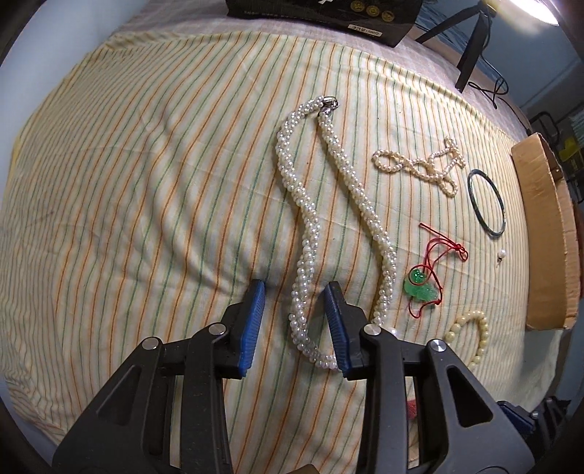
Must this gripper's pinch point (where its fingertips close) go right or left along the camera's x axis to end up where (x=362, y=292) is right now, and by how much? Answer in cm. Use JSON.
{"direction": "right", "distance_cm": 4.0}

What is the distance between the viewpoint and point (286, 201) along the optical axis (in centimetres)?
12.5

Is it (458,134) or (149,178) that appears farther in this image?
(458,134)

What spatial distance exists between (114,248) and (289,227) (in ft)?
0.347

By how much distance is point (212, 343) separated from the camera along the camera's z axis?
0.068m

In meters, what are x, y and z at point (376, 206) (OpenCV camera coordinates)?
(0.053, -0.015, 0.135)

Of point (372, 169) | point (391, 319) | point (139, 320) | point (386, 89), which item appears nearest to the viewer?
point (139, 320)

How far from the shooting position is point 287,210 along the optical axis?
12.4cm

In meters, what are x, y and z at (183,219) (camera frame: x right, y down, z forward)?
(-0.059, -0.006, 0.112)

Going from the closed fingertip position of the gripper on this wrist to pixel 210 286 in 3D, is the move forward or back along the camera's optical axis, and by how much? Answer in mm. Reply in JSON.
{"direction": "back", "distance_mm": 22}

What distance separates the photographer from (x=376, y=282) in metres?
0.124

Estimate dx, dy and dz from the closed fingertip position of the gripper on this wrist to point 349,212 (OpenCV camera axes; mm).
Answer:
(34, -45, 0)

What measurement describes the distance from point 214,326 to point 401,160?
15.9 centimetres

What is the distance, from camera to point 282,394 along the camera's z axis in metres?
0.101

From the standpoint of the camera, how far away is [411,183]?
5.70 inches

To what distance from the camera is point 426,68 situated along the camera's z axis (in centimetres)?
21.0

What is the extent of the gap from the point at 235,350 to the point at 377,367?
48 mm

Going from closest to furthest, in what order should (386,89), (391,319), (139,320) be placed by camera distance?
1. (139,320)
2. (391,319)
3. (386,89)

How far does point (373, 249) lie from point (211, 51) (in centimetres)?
21.5

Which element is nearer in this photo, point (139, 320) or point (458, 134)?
point (139, 320)

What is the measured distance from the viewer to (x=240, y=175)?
0.124 meters

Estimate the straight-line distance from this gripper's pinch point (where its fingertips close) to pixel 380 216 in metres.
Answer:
0.071

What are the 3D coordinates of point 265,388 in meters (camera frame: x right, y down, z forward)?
(-0.015, 0.087, 0.100)

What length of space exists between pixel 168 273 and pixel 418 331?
15.5cm

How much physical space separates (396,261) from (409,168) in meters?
0.072

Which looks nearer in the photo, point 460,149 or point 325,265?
point 325,265

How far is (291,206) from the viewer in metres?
0.125
